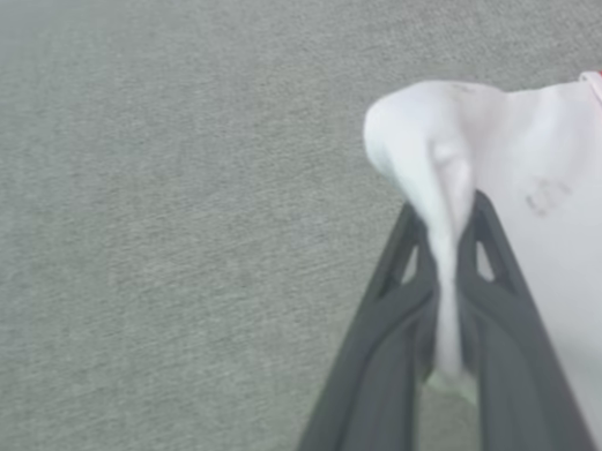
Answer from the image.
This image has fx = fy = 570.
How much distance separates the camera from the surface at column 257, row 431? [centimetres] 18.7 centimetres
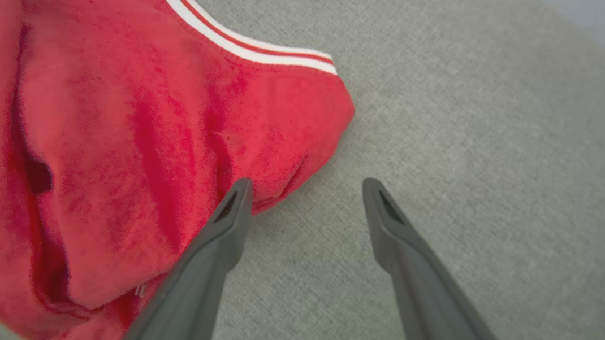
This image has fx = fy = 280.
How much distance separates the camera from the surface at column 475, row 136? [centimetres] 17.6 centimetres
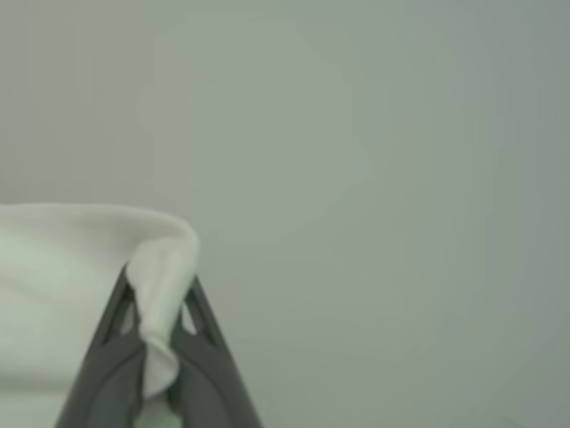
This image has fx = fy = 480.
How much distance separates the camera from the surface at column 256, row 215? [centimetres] 27.2 centimetres
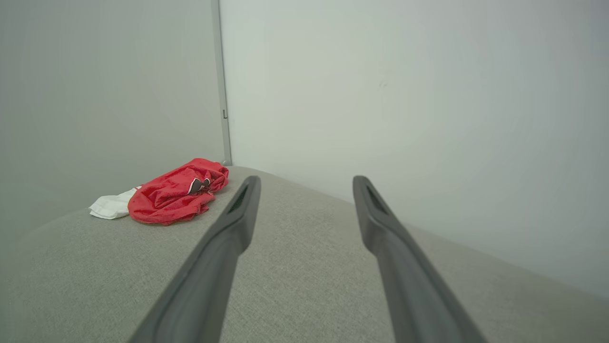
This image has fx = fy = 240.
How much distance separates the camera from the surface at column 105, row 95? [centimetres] 63.9 centimetres
